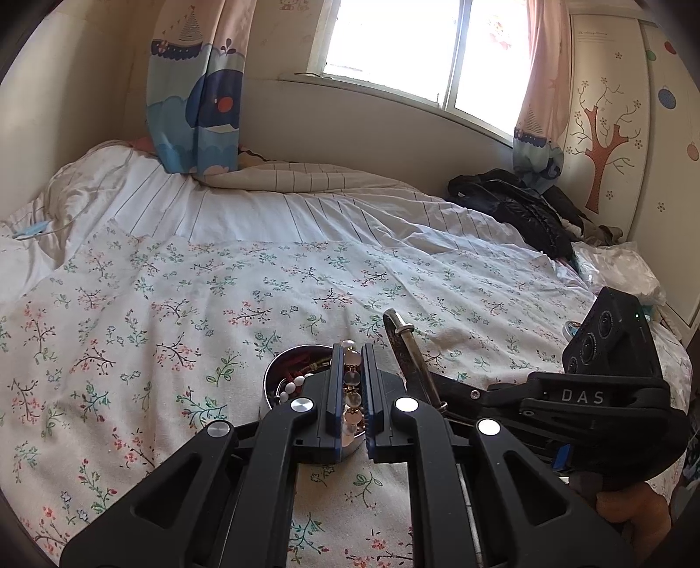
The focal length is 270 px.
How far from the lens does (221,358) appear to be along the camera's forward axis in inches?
9.60

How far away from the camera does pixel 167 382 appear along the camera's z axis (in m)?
0.192

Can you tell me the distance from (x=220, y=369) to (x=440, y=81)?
1.501 m

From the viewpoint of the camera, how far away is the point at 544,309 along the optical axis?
0.462 m

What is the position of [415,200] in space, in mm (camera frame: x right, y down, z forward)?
(222, -276, 834)

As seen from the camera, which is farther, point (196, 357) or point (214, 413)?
point (196, 357)

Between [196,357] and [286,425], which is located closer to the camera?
[286,425]

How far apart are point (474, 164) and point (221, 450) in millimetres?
1422

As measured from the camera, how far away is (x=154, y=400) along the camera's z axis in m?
0.174

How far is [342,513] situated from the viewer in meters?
0.146

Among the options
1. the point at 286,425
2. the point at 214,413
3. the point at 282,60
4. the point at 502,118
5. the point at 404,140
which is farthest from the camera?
the point at 502,118

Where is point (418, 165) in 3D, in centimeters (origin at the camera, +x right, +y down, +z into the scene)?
(31.4, -52.9, 108.5)

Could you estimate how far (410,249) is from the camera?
591mm

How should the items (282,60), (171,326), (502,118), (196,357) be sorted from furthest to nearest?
1. (502,118)
2. (282,60)
3. (171,326)
4. (196,357)

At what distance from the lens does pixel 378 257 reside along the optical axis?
50.9cm

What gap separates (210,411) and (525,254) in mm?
880

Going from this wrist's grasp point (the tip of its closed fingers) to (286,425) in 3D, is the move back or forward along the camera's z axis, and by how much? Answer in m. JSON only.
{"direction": "back", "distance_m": 0.061}

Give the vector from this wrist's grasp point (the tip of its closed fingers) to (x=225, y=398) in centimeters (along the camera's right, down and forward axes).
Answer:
(-10.9, 6.8, 8.0)

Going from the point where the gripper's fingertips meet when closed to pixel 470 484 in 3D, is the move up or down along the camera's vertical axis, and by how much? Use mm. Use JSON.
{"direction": "down", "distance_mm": 24}

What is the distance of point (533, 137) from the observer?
965mm

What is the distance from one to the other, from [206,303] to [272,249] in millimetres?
194

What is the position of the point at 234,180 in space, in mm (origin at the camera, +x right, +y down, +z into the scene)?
(-350, -322, 739)

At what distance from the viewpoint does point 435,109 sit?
0.980 metres

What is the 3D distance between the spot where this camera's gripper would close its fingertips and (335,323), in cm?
19.4

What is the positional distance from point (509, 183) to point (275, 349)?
1178 millimetres

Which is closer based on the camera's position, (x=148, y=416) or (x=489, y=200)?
(x=148, y=416)

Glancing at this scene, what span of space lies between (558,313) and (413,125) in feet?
3.086
